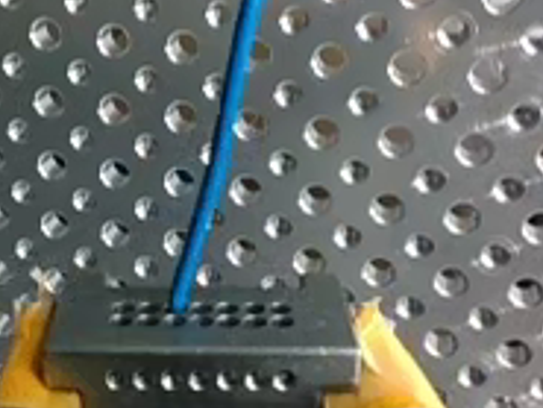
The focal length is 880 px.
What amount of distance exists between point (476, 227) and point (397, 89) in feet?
0.148

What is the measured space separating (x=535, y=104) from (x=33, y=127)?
0.460 feet

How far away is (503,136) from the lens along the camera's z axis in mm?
239

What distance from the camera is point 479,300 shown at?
0.259 m

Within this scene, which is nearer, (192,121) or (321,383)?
(321,383)

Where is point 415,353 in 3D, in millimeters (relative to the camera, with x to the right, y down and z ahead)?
(43, 45, 270)

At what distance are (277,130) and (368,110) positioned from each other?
2.5cm

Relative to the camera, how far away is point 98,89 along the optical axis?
0.250m

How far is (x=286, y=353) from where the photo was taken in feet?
0.370

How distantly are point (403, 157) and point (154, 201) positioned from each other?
0.244 ft

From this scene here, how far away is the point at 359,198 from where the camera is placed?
25.2cm

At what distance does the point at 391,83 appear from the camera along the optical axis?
23.7cm

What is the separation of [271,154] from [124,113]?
4.4 centimetres

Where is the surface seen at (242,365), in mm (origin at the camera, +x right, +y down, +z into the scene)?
(-4, 21, 113)

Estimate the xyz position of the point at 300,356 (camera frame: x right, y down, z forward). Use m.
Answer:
(0.004, 0.019, 0.113)

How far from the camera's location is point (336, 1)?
0.756 feet

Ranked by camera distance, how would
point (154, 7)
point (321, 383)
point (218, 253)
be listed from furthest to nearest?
point (218, 253)
point (154, 7)
point (321, 383)

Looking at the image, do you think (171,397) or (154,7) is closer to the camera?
(171,397)

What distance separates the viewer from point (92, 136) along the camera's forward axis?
0.259 metres

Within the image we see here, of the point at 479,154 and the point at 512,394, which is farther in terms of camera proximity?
the point at 512,394

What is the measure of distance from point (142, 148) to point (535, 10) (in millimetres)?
112

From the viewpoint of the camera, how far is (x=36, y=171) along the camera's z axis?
0.867 feet

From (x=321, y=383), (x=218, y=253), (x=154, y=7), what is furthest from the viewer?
(x=218, y=253)
